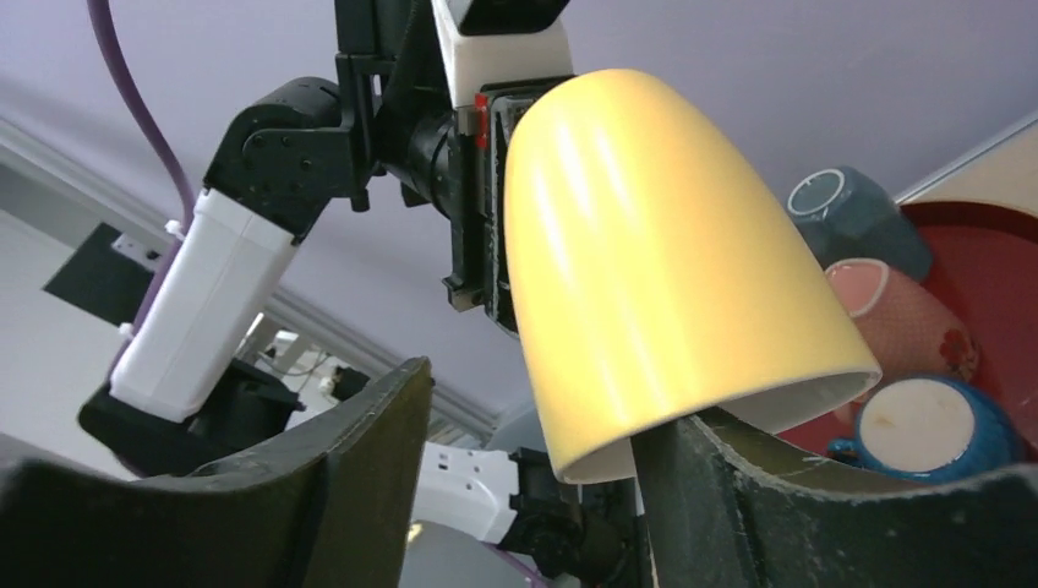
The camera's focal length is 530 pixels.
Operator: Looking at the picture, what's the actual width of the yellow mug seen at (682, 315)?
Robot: 6.9 centimetres.
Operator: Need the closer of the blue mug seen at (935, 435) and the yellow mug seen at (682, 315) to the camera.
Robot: The yellow mug.
